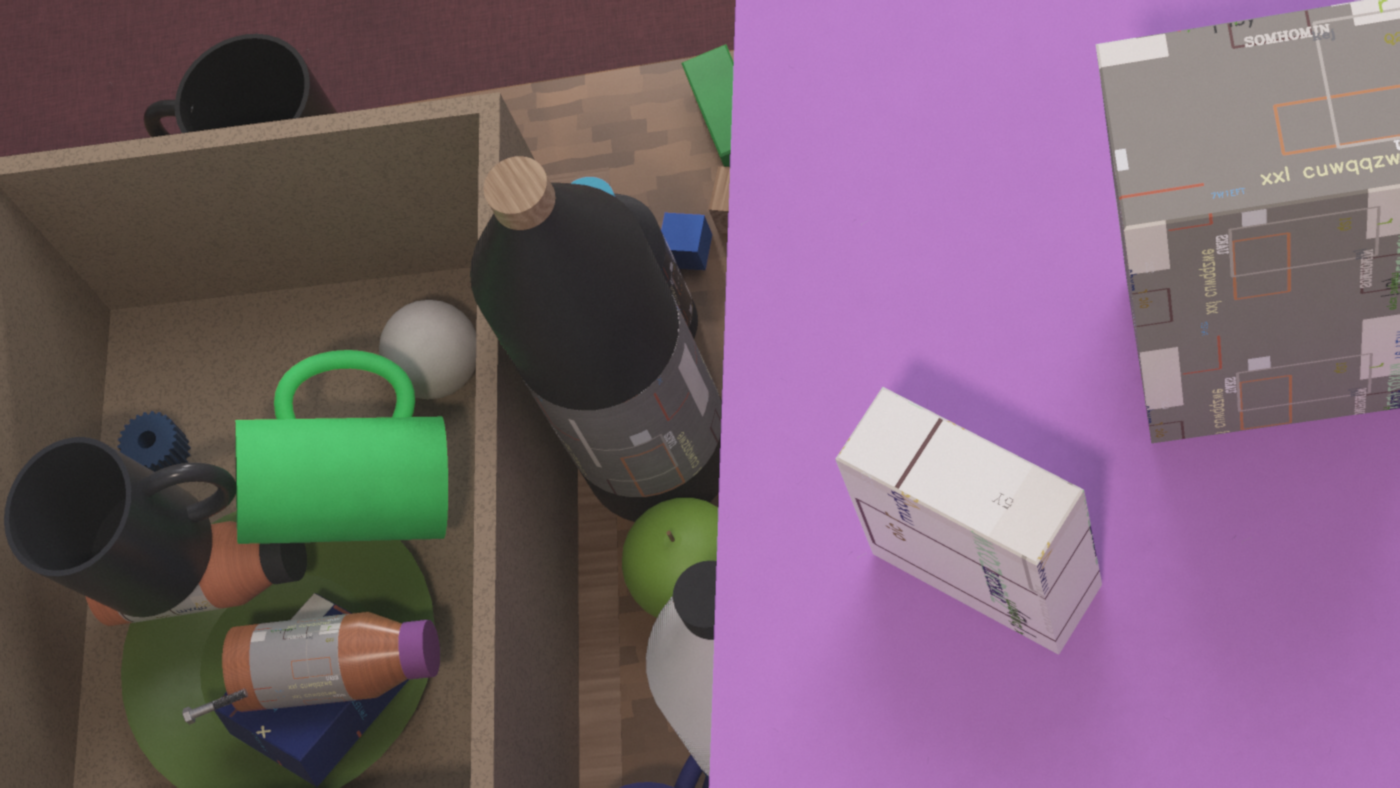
far object the mug at (341,467) vs the spot at (986,473): mug at (341,467)
Euclidean the block at (688,239)–the bottle at (326,659) (meters): 0.33
sensor-to-spot at (513,497) distance (meters): 1.36
lens-to-bottle at (326,659) distance (meters): 1.39
the block at (688,239) vs the spot at (1106,186) nearer camera: spot at (1106,186)
the spot at (135,505) range from camera (meters): 1.37
